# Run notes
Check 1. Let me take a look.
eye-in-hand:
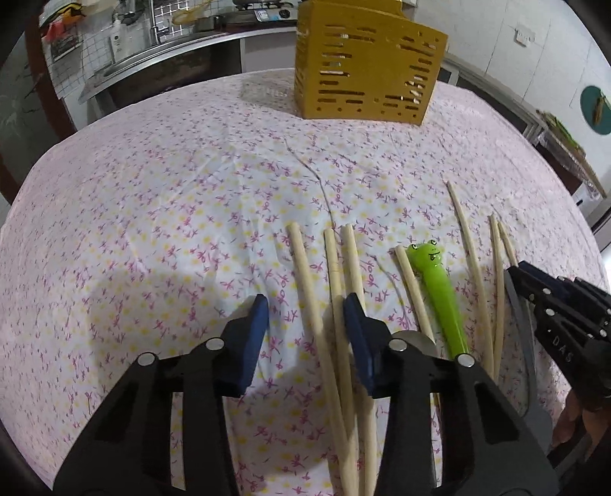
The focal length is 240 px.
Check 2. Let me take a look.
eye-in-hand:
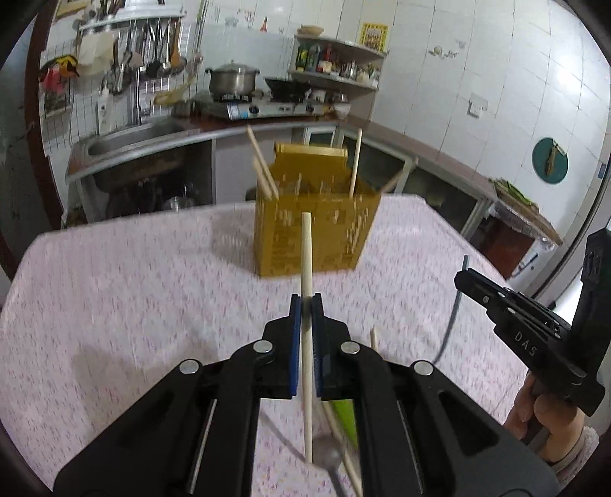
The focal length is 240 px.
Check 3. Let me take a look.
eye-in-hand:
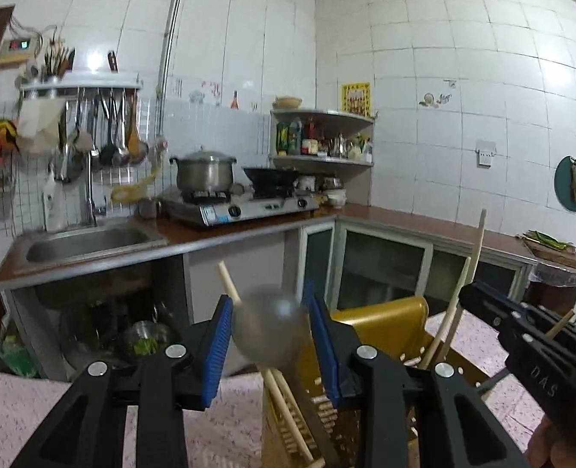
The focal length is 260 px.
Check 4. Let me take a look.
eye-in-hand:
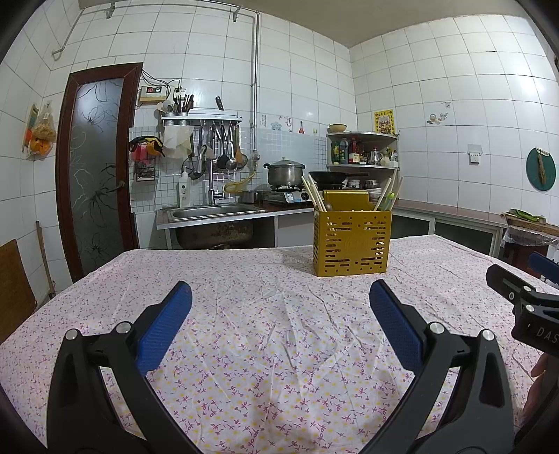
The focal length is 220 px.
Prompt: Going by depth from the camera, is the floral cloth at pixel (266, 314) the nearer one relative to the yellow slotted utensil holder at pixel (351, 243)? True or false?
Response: true

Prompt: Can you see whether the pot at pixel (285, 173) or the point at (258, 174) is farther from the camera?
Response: the point at (258, 174)

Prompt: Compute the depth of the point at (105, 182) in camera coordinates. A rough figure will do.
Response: about 1103 mm

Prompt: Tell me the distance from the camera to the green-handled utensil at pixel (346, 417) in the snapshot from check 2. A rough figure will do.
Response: about 189 mm

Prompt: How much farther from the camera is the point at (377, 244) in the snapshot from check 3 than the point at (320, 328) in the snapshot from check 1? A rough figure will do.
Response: 1221 mm

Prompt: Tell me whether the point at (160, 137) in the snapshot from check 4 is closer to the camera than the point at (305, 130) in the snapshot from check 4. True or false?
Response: true

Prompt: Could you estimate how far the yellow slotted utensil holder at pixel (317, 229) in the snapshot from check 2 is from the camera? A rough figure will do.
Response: about 297 mm

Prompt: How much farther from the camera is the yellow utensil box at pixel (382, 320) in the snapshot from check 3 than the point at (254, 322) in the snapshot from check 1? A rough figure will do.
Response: 68 mm

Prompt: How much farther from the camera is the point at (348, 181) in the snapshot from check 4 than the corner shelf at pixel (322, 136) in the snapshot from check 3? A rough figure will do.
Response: 293 mm

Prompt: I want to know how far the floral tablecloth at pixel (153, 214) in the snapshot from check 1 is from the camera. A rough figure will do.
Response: about 148 mm

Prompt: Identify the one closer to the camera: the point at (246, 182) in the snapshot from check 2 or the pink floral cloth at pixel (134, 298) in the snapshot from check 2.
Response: the pink floral cloth at pixel (134, 298) in the snapshot from check 2

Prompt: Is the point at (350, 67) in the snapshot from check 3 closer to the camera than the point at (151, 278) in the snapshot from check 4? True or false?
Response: false

